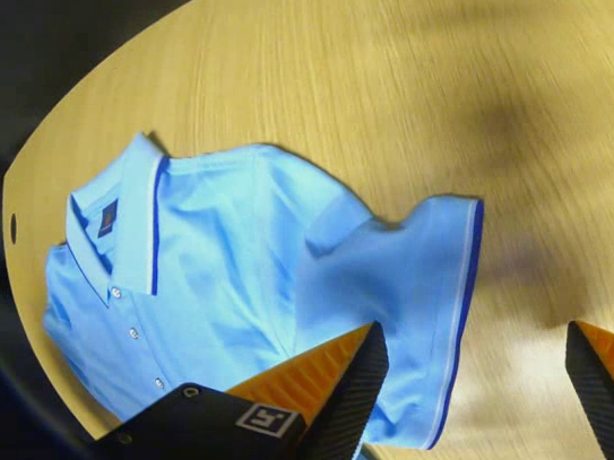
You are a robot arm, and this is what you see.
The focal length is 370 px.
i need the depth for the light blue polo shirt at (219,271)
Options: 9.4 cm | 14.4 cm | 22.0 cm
22.0 cm
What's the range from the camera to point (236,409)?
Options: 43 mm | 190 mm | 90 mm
90 mm
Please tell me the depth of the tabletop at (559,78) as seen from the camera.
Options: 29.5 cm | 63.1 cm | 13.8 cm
13.8 cm
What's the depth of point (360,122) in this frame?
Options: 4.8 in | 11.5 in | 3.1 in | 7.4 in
7.4 in
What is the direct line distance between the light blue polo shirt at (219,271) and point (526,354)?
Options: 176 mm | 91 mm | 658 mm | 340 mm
176 mm
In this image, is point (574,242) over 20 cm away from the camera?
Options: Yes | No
No
